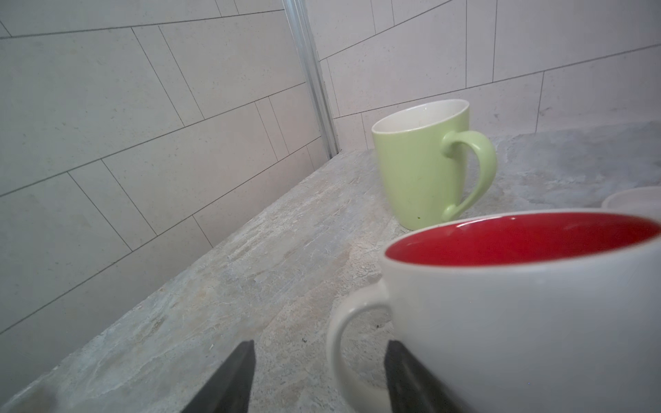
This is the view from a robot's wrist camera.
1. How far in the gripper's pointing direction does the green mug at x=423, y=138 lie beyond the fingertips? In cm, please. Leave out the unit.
12.9
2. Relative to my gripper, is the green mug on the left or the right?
right
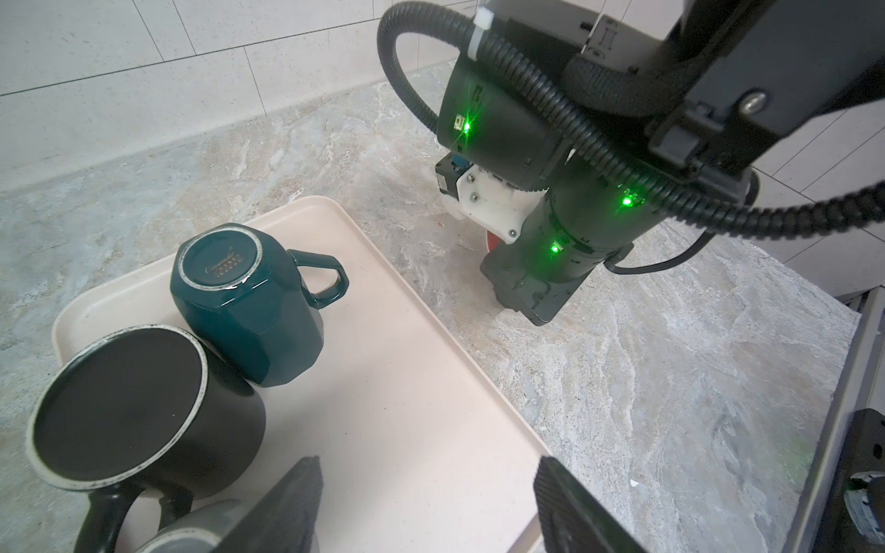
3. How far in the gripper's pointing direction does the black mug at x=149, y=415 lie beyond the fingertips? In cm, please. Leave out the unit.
5.0
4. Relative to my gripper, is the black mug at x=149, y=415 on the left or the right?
left
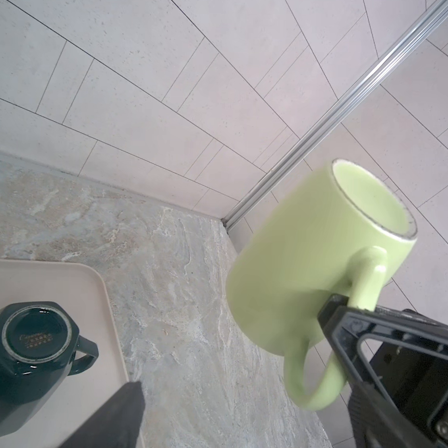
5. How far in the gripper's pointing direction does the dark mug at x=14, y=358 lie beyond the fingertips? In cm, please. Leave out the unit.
7.1
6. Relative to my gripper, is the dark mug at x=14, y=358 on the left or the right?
left
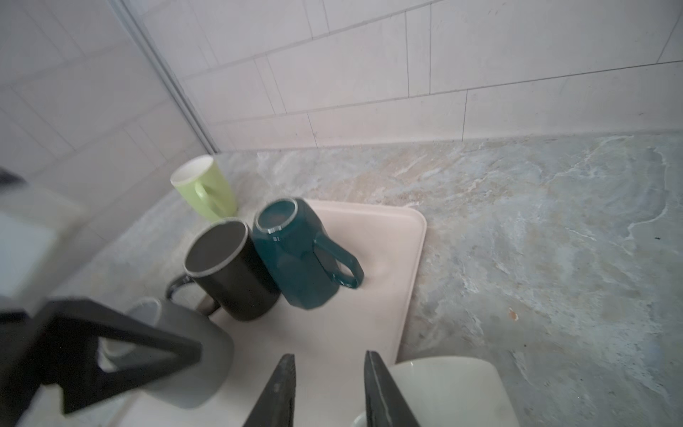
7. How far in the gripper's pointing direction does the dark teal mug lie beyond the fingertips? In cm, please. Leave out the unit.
14.7
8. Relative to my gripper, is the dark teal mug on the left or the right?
left
